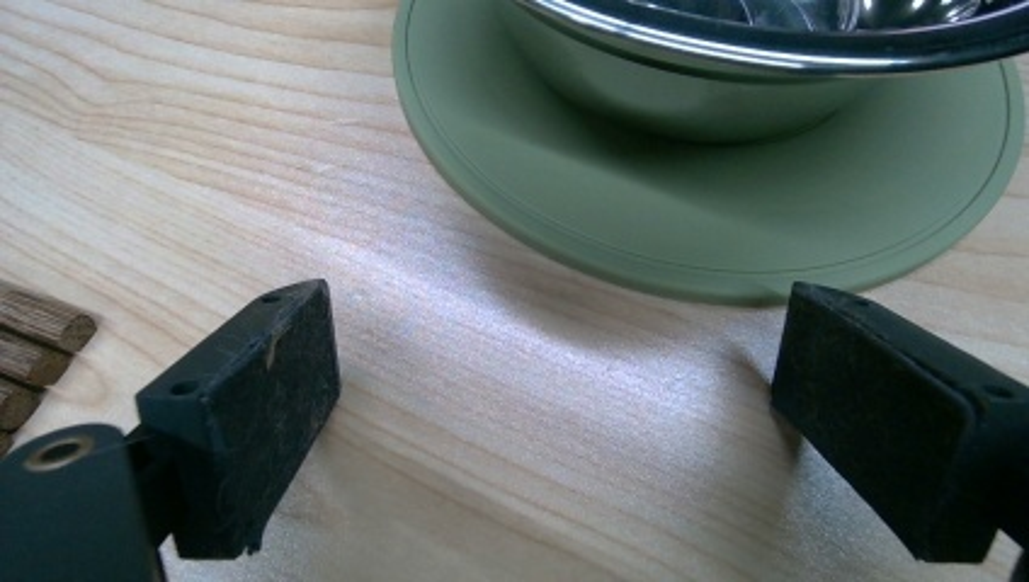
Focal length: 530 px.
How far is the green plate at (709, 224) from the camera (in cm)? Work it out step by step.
Physical span ≈ 13.4 cm
Edge pixels: (413, 128), (996, 199)
Apparent span = √((996 − 413)² + (199 − 128)²) = 587 px
Distance from the camera = focal length × physical span / apparent span = 530 × 13.4 / 587 = 12.1 cm
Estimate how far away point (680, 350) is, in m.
0.105
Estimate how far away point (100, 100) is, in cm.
13.4
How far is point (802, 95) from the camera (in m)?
0.094
